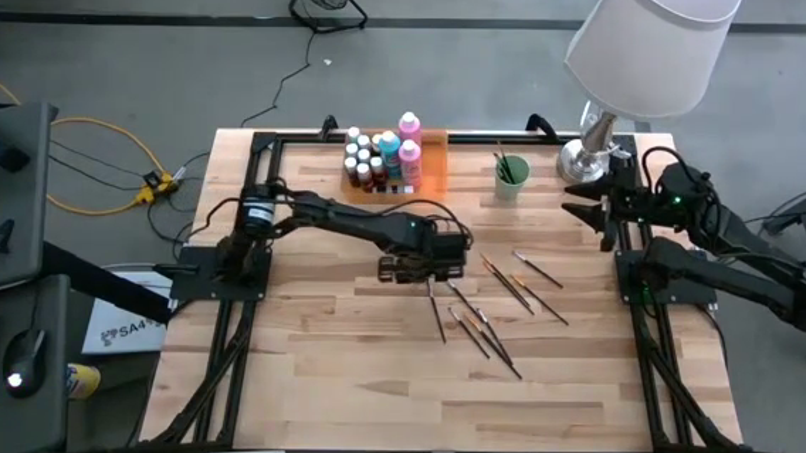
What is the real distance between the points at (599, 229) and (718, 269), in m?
0.275
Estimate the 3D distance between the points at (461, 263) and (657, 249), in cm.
40.2
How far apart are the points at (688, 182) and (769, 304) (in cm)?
33.3
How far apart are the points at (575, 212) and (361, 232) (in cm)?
39.1
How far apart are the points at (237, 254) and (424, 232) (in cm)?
35.8
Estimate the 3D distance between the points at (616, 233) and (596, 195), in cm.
12.2
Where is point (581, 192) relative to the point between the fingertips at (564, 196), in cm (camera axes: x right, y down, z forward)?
3.4, -0.8, 0.6
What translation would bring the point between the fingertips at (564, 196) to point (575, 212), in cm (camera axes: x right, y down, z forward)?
1.5, 2.9, -2.0
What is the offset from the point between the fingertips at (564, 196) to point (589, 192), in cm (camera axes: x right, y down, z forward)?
4.9, -0.8, 0.3
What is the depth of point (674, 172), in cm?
72.2
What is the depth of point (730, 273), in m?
0.865
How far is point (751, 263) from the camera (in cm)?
76.7
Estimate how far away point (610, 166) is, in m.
0.841
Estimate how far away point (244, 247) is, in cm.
82.1
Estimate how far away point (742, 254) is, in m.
0.760
